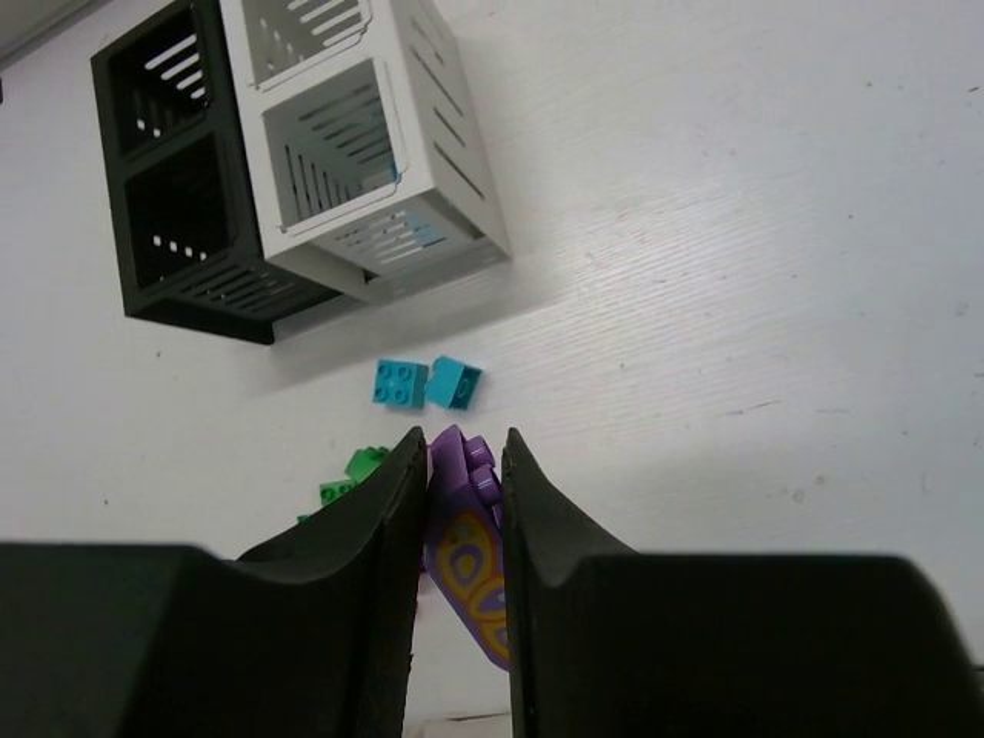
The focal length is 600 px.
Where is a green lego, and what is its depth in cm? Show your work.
Pixel: (360, 460)
Endpoints: (352, 477), (376, 447)
Span in pixels = √((376 - 352)² + (477 - 447)²) = 38 px
True span ≈ 2.6 cm
Depth = focal length × true span / span in pixels = 600 × 2.6 / 38 = 41.1 cm
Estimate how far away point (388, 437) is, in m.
0.44
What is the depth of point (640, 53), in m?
0.40
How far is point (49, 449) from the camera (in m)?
0.57
